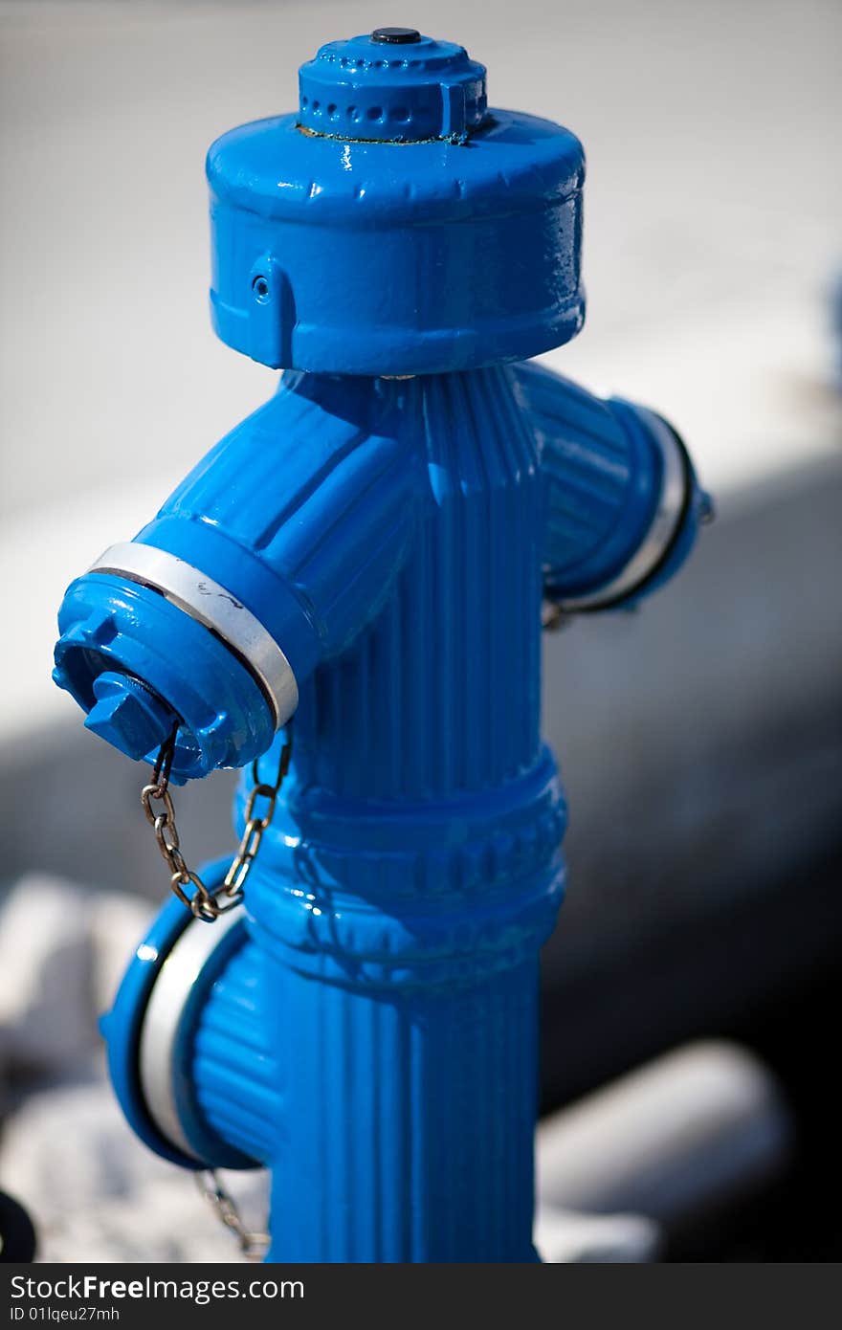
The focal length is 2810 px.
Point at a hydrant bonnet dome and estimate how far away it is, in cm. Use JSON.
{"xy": [395, 221], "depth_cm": 144.0}
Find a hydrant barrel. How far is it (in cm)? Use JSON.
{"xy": [371, 652], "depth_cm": 153.6}
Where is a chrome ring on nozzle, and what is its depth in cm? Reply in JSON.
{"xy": [210, 616], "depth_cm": 143.1}
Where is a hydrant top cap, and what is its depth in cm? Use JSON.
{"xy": [391, 88], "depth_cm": 146.9}
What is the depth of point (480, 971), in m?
1.603
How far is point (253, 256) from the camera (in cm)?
147.4
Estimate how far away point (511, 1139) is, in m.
1.678
